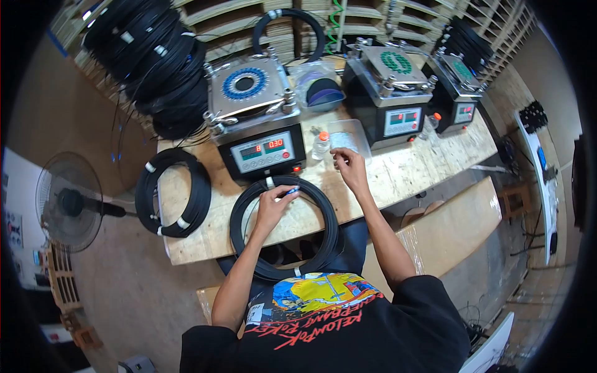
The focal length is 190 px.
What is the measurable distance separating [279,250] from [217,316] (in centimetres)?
53.7

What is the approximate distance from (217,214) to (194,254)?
0.544 feet

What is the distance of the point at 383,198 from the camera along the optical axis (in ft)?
1.945

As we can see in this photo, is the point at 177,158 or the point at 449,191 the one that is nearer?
the point at 177,158

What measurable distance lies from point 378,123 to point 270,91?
323mm

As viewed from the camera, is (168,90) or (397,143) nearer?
(168,90)

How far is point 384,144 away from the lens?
64.3cm

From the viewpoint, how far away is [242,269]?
0.402 metres

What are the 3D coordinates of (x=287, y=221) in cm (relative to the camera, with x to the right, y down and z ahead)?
(-2.6, 11.8, 58.6)

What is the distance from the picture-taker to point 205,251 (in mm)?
550

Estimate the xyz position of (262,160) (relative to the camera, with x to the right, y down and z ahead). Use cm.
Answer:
(-8.6, -6.2, 50.1)

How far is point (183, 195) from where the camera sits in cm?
61.1

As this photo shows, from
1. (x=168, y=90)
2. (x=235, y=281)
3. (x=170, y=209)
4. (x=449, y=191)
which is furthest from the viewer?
(x=449, y=191)

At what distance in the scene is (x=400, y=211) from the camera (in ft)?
4.323

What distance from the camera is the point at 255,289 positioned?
529 millimetres

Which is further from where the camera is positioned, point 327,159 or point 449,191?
point 449,191

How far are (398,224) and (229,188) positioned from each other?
1.325 m

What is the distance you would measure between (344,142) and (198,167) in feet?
1.617

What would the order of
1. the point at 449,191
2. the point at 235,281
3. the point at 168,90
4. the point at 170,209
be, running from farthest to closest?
the point at 449,191, the point at 170,209, the point at 168,90, the point at 235,281

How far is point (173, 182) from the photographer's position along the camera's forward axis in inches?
24.29

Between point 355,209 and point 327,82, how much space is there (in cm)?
45.7

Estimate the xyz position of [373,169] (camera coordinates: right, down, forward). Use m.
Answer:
(0.272, -0.047, 0.625)

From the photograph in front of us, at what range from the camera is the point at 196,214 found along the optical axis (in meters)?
0.524
